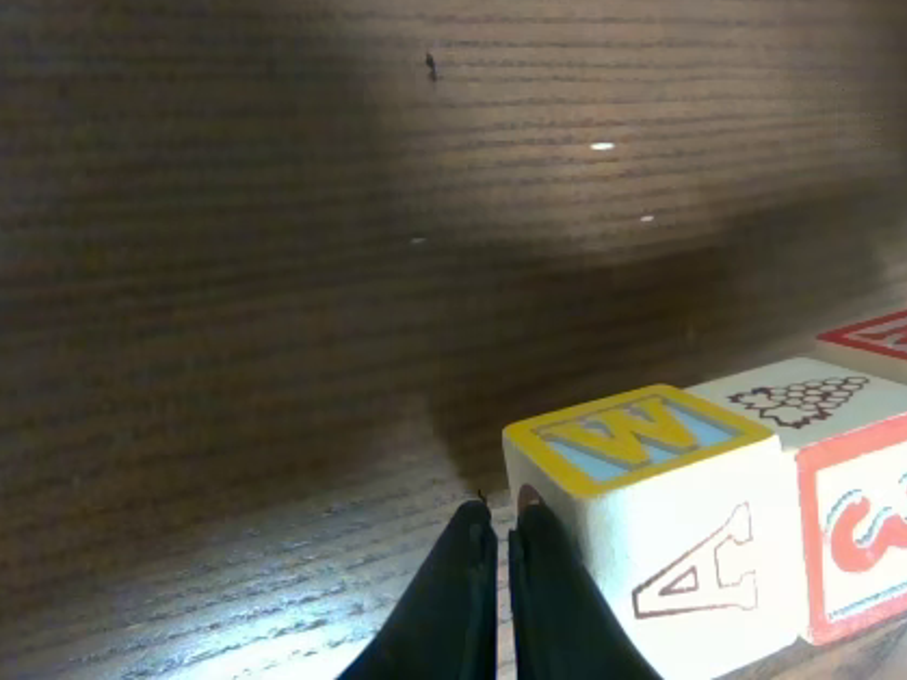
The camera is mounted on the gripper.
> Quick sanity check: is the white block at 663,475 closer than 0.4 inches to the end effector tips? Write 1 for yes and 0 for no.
0
